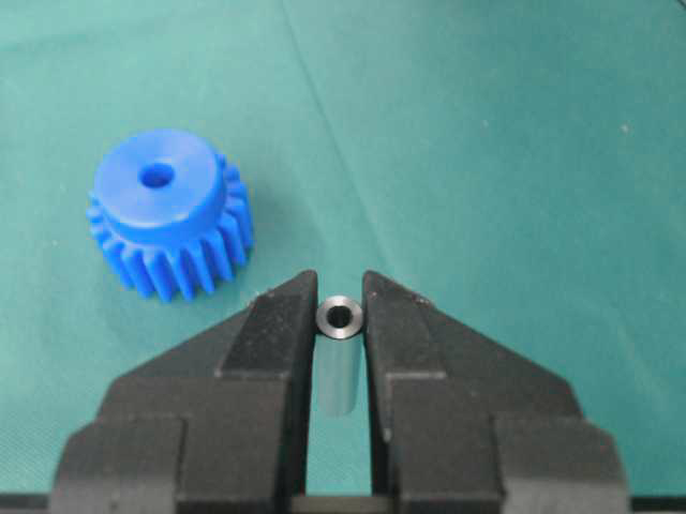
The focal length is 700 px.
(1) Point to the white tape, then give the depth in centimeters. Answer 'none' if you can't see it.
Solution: none
(2) Find the shaft. Give the pixel, then the depth in centimeters. Answer 'none' if you can't see it.
Solution: 341,365, 15.2 cm
(3) How far back from the lens is the spot at pixel 674,444 (centimeters)?
Solution: 25.3
(4) Let me know the depth of the spot at pixel 86,149. Measure in centimeters.
Solution: 34.1
